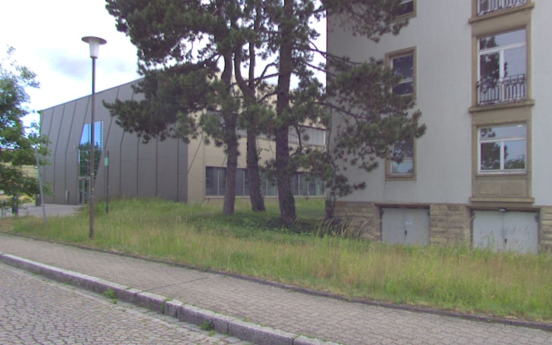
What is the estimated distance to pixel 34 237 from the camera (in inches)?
545

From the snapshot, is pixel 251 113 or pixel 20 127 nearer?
pixel 251 113

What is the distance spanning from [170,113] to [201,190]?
16.5 m

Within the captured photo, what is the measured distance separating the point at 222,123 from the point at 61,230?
5.97 m

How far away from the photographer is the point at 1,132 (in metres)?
20.1

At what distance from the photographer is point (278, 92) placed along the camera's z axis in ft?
54.1

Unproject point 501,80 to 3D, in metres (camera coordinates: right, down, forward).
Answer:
(8.66, -3.41, 17.43)

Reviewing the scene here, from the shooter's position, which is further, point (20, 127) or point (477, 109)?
point (20, 127)

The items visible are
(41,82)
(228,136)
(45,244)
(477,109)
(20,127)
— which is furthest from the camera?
(41,82)

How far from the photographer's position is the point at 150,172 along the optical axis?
3428 centimetres

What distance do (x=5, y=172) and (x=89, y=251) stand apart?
36.0ft

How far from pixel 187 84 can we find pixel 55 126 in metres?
38.7

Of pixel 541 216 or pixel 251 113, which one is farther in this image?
pixel 541 216

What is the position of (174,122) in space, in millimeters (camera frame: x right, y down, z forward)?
(-3631, -1745, 16366)

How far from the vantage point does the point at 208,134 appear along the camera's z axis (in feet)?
45.4

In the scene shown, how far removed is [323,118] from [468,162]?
23.9 ft

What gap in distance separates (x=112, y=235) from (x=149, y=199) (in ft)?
57.1

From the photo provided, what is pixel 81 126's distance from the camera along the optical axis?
42684mm

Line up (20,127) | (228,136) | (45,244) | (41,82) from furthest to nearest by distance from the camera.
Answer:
(41,82)
(20,127)
(228,136)
(45,244)

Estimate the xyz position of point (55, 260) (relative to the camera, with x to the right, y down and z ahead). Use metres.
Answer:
(-4.68, 1.82, 9.70)

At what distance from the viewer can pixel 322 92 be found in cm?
1513

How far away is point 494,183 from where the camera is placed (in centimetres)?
1732

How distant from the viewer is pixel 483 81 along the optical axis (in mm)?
19585
